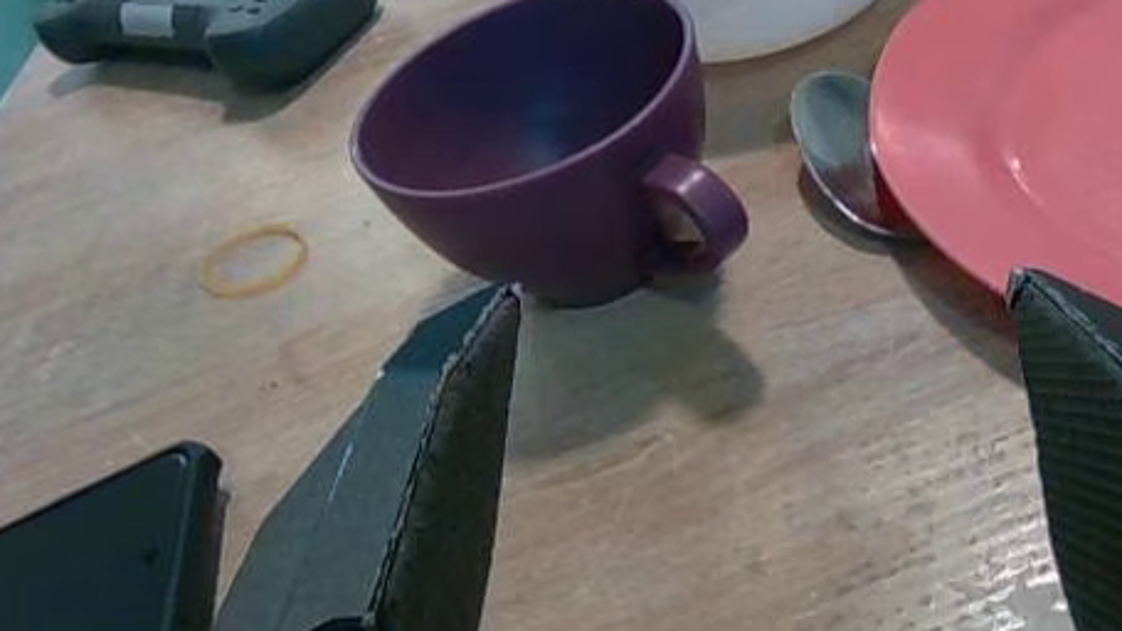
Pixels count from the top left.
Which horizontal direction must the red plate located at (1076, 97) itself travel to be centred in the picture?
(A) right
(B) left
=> B
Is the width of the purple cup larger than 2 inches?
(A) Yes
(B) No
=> A
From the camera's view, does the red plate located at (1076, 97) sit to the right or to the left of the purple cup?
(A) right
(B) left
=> A
